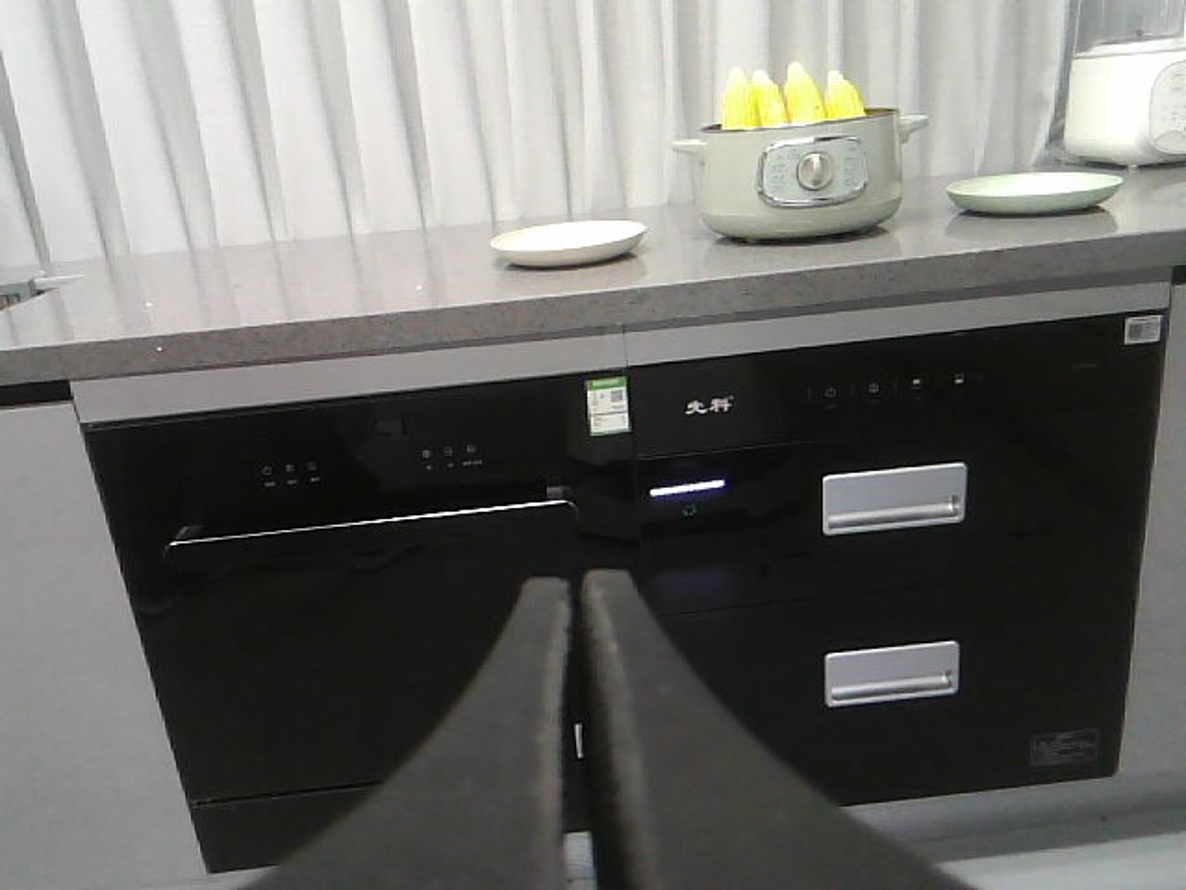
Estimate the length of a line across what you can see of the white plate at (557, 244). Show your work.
Real size ≈ 17.2 cm
Edge pixels: (498, 251), (641, 235)
Size in the image = √((641 - 498)² + (251 - 235)²) = 144 px
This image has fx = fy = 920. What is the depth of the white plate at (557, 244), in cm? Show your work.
Distance = focal length × real size / size in the image = 920 × 17.2 / 144 = 109.9 cm
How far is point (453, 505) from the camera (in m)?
1.040
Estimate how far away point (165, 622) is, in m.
1.059
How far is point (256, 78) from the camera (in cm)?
149.6
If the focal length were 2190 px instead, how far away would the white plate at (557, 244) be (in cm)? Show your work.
Distance = focal length × real size / size in the image = 2190 × 17.2 / 144 = 261.6 cm
